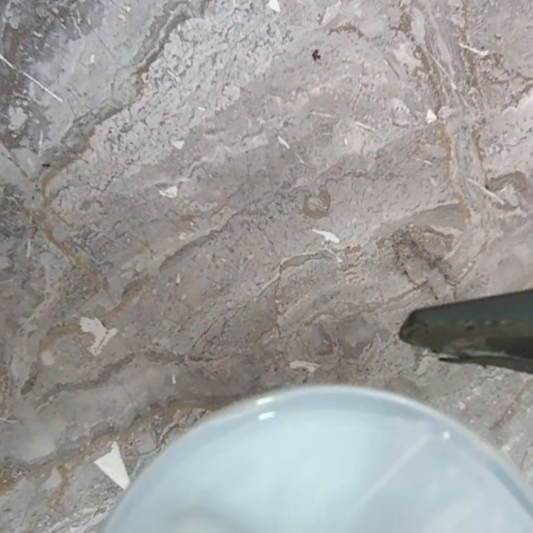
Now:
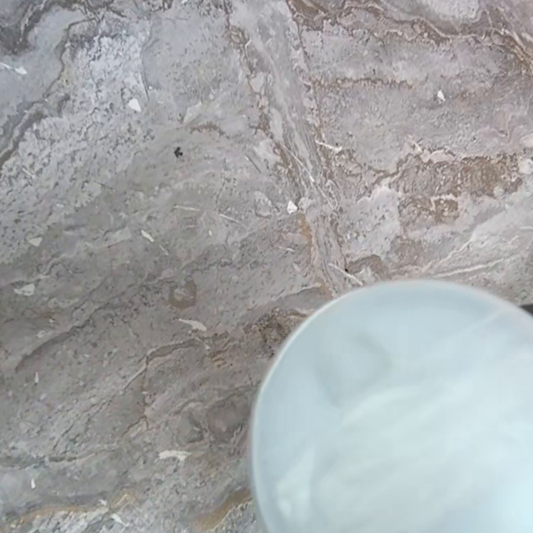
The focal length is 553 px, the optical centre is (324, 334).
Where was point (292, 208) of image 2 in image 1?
[431, 117]
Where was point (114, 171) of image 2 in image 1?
[253, 74]
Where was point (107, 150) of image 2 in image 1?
[247, 52]
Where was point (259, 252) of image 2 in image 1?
[394, 164]
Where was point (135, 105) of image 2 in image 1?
[274, 5]
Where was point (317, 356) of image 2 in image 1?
moved
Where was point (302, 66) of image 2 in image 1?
out of view
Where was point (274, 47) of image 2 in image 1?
out of view
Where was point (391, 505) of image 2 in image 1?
moved
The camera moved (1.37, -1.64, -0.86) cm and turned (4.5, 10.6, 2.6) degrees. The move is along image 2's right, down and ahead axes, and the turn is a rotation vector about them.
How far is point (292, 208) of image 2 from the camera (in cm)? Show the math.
In image 1: (431, 117)
Lens distortion: small, but non-square pixels can throw off triangulation
Depth ≈ 29.0 cm
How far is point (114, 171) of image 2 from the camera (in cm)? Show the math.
In image 1: (253, 74)
Lens distortion: small, but non-square pixels can throw off triangulation
Depth ≈ 24.6 cm
